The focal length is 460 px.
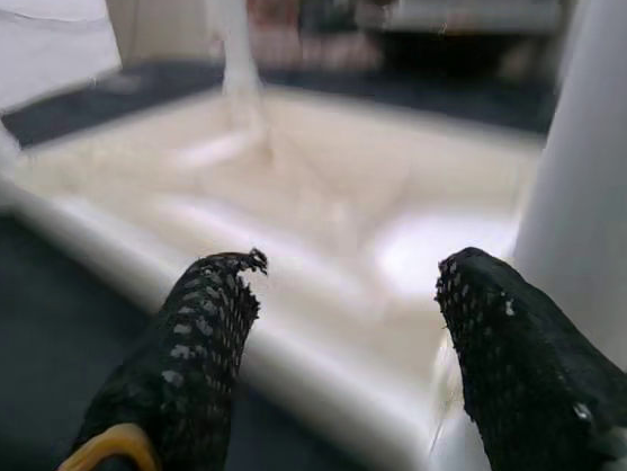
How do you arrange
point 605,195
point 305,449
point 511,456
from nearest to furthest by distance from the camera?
point 511,456 → point 605,195 → point 305,449

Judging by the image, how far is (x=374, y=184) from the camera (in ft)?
1.143

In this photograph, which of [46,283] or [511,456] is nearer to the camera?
[511,456]

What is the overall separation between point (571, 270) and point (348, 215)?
21.7 cm

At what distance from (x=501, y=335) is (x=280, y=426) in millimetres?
146

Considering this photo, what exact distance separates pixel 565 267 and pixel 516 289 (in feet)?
0.131

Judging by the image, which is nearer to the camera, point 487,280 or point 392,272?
point 487,280

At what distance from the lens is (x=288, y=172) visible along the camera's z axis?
377mm

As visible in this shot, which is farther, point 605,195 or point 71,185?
point 71,185

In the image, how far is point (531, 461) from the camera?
0.063m

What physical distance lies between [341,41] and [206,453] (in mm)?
1020

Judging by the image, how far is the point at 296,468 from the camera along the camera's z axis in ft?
0.598

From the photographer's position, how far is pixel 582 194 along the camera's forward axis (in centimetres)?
10.1

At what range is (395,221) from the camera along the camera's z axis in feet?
1.017

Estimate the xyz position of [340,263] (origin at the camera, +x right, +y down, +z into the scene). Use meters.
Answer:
(0.017, 0.017, 0.277)

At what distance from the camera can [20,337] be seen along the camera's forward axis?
24.8 cm

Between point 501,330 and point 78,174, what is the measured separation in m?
0.385

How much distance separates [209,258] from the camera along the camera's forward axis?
0.305 ft

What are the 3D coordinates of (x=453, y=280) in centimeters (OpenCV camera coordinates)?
(2.9, 0.9, 9.3)

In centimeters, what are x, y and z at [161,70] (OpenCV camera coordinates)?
(-27.3, -29.7, 80.7)

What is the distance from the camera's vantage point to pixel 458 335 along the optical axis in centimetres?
8.8

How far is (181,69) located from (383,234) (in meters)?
0.653

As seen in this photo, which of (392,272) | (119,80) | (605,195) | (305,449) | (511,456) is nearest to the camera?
(511,456)
